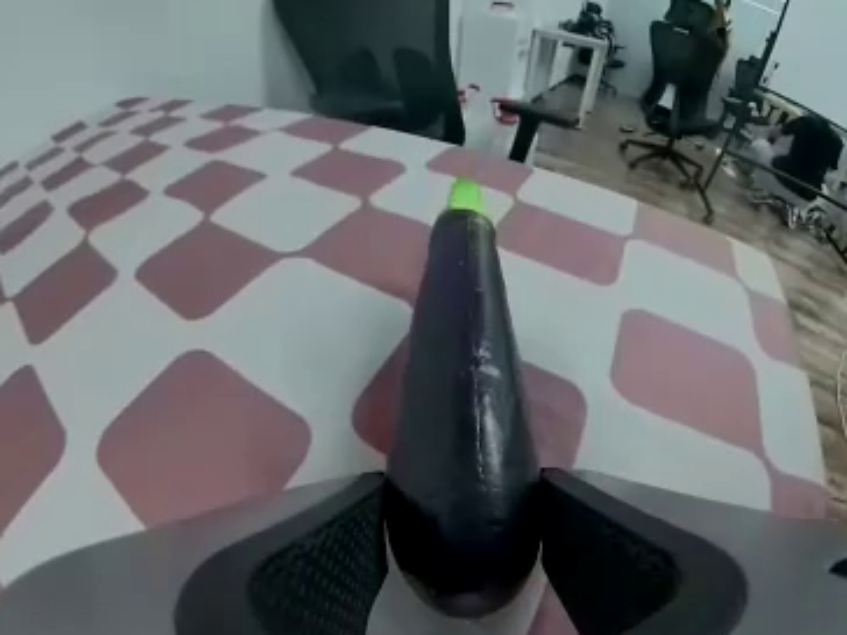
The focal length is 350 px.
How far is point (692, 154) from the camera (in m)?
2.44
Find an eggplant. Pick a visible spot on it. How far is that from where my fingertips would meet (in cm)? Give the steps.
Where the fingertips would meet: at (489, 456), depth ≈ 11.0 cm
Eggplant: at (468, 396), depth ≈ 10.0 cm
Ahead = object depth − fingertip depth = 10.0 − 11.0 = -1.0 cm
Right of the fingertips ≈ -0.7 cm
Down from the fingertips ≈ -2.4 cm
Distance = √(ahead² + right² + down²) = √((-1.0)² + (-0.7)² + (-2.4)²) = 2.7 cm
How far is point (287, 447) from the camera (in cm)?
11.5
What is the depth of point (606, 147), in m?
2.47
